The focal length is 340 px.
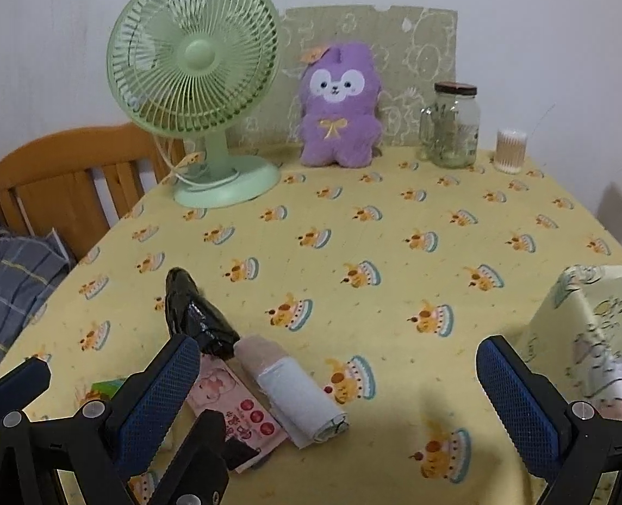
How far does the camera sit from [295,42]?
528 mm

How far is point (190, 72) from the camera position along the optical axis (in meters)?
0.316

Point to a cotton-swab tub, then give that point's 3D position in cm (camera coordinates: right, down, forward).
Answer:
(510,150), at (33.4, -17.2, 47.3)

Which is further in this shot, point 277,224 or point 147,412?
point 277,224

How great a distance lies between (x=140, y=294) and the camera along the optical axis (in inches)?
12.23

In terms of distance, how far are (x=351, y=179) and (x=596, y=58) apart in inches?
24.07

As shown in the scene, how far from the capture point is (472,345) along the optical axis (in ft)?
0.739

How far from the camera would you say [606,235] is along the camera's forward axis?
31.5cm

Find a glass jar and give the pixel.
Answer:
(451, 125)

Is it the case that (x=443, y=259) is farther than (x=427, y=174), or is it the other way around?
(x=427, y=174)

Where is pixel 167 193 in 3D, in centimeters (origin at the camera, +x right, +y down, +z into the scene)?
(-24.1, -9.6, 51.9)

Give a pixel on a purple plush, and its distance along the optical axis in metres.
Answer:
[340, 108], 0.495 metres

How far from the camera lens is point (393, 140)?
0.613 metres

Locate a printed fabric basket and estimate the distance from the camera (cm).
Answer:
(611, 305), 13.7 cm

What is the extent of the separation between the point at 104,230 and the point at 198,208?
21.04 inches

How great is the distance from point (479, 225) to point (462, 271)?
96 mm

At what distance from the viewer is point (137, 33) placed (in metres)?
0.279

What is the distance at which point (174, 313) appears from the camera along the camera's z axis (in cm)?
22.4

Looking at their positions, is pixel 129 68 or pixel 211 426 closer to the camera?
pixel 211 426

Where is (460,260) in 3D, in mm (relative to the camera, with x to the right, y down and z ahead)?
(148, 9, 311)

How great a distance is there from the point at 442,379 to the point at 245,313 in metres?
0.167

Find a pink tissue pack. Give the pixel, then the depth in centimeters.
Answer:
[237, 408], 19.4 centimeters

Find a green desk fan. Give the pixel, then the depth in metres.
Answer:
[199, 98], 0.344 metres
